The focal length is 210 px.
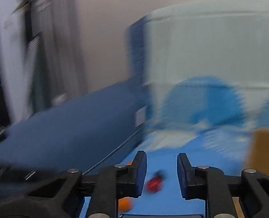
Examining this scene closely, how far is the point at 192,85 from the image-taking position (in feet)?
2.034

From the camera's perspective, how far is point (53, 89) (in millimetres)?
888

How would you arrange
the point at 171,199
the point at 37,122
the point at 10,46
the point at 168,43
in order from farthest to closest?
1. the point at 10,46
2. the point at 168,43
3. the point at 37,122
4. the point at 171,199

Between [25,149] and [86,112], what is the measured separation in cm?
20.1

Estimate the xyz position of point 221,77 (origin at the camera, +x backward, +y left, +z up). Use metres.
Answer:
(-0.577, -0.248, 0.091)

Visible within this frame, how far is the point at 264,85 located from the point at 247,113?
0.094 metres

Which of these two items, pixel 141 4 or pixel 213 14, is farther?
pixel 141 4

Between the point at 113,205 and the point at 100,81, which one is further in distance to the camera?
the point at 100,81

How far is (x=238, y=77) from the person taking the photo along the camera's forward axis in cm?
54.9

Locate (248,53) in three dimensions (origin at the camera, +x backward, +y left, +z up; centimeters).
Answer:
(-52.5, -31.7, 15.8)

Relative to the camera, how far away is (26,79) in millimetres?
759

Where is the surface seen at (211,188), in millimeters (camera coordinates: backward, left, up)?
(-78, -30, -33)

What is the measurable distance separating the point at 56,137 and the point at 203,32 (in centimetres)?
49.6

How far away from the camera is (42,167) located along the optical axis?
15.03 inches

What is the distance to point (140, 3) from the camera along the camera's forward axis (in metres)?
0.841

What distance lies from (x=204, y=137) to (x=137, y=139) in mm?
209

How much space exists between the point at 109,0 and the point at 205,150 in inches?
31.72

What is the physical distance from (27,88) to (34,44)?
0.576 feet

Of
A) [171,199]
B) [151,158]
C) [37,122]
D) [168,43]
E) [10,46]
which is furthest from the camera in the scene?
[10,46]

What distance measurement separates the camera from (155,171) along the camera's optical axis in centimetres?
49.8

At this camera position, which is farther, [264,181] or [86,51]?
[86,51]

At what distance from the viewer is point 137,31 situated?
27.98 inches

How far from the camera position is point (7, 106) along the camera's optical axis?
45.22 inches
